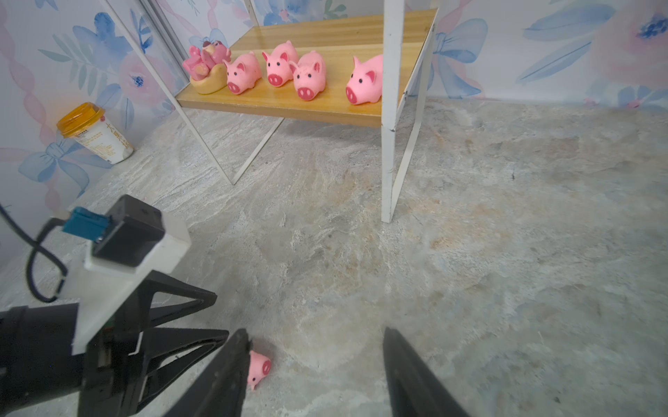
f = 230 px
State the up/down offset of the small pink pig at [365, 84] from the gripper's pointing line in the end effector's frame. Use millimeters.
87 up

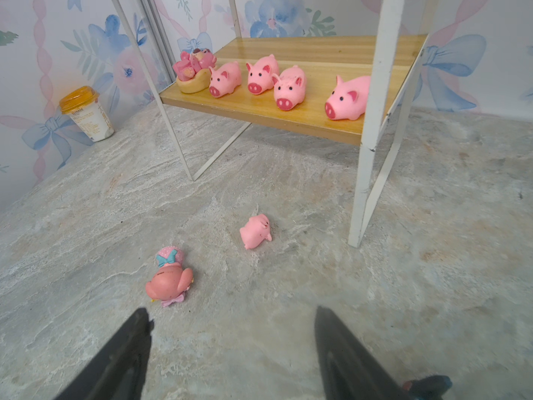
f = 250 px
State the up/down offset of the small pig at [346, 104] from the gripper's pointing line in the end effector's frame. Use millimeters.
44 up

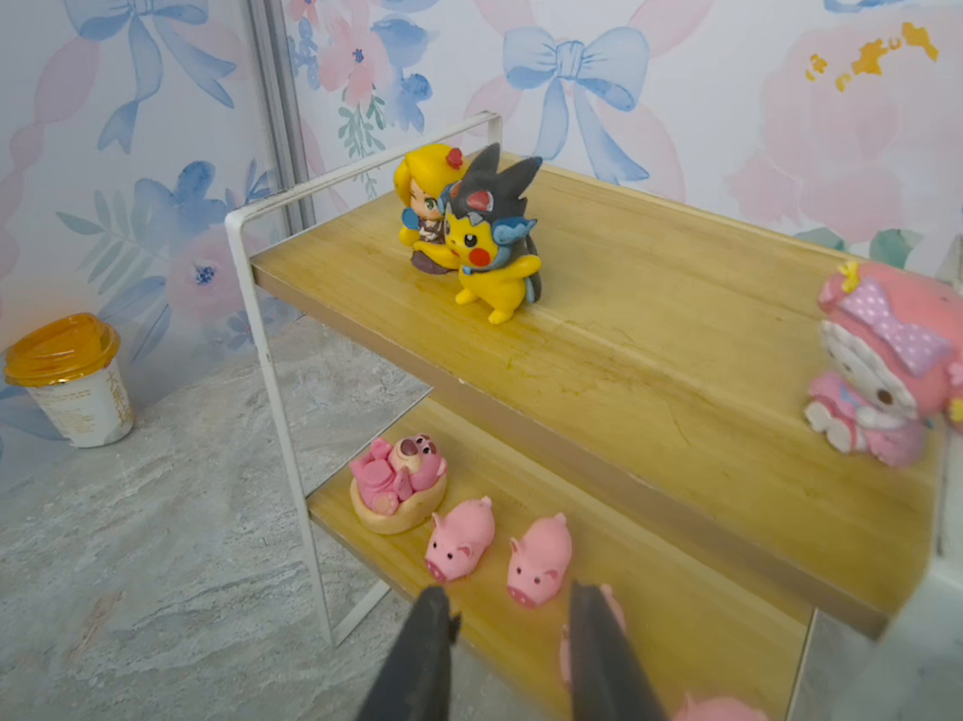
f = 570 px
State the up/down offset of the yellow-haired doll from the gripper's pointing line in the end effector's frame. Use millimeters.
21 up

